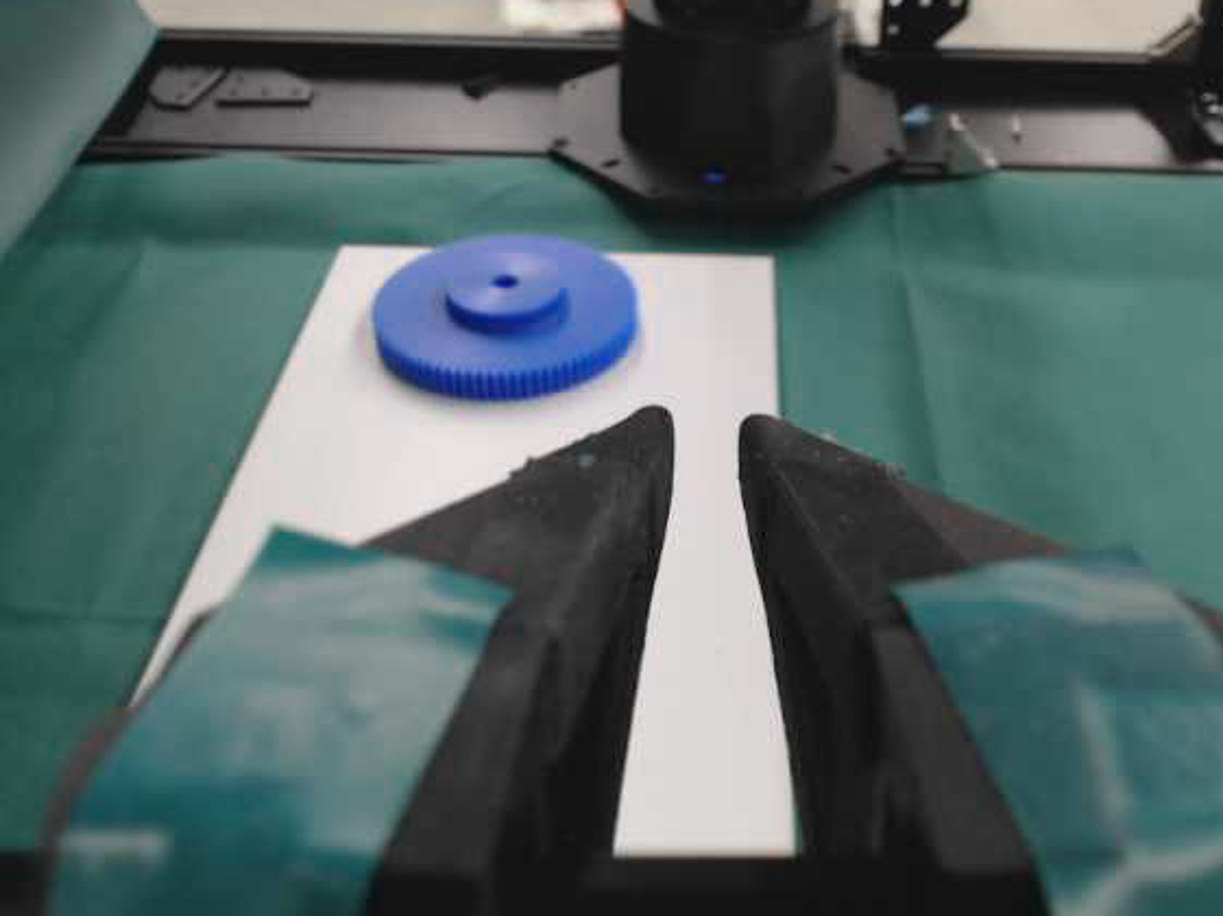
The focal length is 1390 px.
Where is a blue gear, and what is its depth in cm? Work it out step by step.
Pixel: (495, 317)
Edges: (373, 318), (637, 318)
Apparent size = 637 - 373 = 264 px
Real size ~ 11.9 cm
Depth = focal length * real size / apparent size = 1390 * 11.9 / 264 = 62.7 cm
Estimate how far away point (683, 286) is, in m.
0.699
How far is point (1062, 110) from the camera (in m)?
0.837
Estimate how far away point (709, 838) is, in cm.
42.0
